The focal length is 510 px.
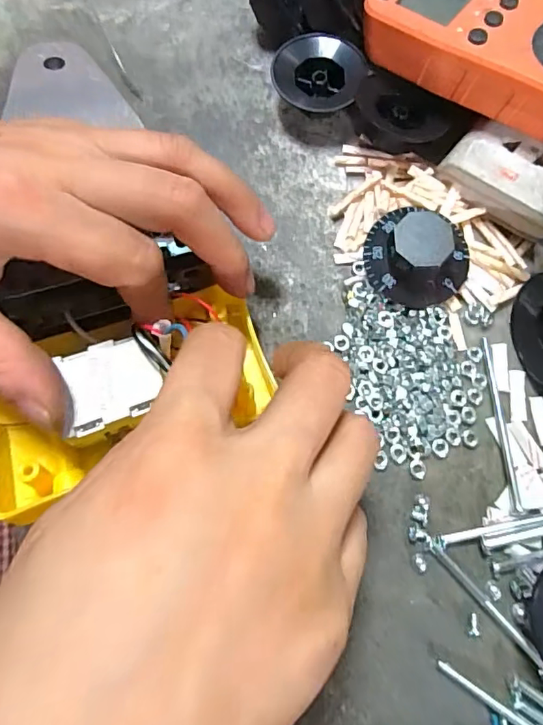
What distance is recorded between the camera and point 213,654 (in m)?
0.127

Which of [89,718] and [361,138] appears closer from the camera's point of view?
[89,718]

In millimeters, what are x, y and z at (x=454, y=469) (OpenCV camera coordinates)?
(78, 41, 218)

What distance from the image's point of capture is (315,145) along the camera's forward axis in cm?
25.1

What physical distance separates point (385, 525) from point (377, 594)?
2.4 centimetres

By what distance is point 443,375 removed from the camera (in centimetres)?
21.9

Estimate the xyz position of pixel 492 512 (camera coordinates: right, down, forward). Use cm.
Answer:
(9.1, 5.7, 21.1)

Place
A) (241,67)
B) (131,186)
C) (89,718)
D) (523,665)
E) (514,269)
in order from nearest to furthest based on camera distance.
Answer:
(89,718), (131,186), (523,665), (514,269), (241,67)

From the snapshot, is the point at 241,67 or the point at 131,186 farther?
the point at 241,67

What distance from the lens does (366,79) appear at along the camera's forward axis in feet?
0.763

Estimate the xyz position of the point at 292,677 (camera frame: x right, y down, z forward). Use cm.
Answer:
(0.7, 6.9, 13.6)

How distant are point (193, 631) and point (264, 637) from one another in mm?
17

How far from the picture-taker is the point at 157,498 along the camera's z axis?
0.128 meters

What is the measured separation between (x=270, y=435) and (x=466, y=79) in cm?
17.8

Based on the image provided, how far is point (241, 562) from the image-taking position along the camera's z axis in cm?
12.9

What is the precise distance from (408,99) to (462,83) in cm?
3.2

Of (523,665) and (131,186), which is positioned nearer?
(131,186)

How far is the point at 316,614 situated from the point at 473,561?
10.4cm

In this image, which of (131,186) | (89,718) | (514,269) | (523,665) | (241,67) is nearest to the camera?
(89,718)

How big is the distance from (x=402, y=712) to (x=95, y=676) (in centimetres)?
13.5

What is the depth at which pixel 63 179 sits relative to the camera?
0.533 ft

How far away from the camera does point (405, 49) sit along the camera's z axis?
0.681ft

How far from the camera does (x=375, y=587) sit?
21.3 centimetres
